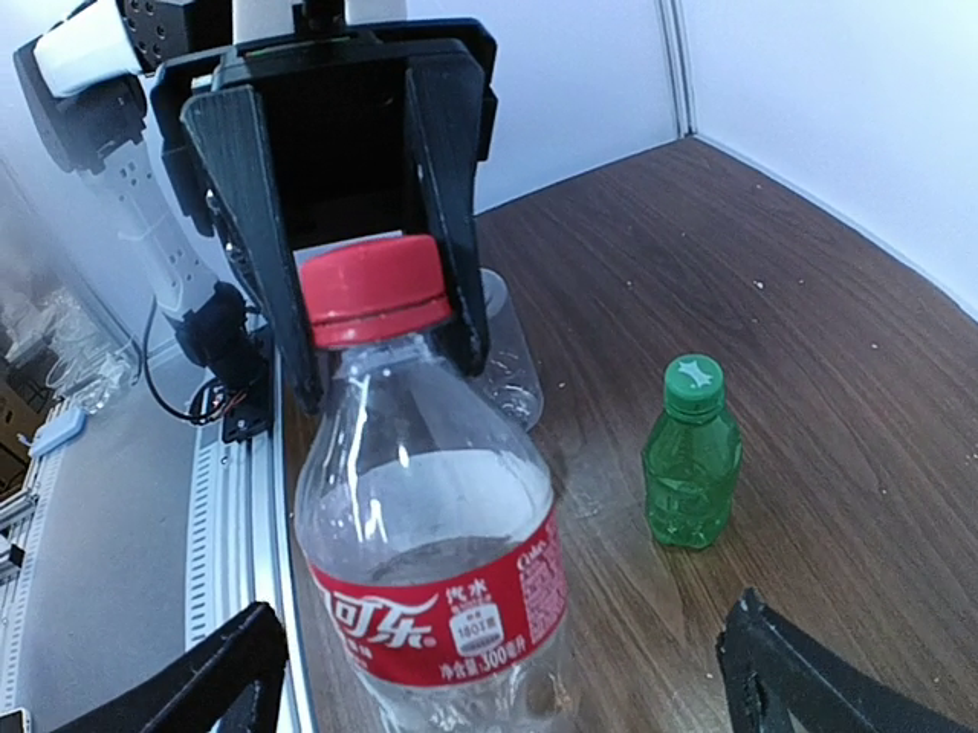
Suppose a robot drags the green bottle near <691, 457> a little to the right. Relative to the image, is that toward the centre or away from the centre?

away from the centre

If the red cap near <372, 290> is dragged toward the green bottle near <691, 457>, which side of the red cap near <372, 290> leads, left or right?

right

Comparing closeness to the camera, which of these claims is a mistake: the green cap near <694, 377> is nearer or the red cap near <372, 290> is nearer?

the green cap is nearer

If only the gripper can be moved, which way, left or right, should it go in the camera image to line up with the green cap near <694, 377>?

right

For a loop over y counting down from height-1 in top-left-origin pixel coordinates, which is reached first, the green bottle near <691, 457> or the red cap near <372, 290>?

the green bottle

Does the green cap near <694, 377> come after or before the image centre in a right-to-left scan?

before

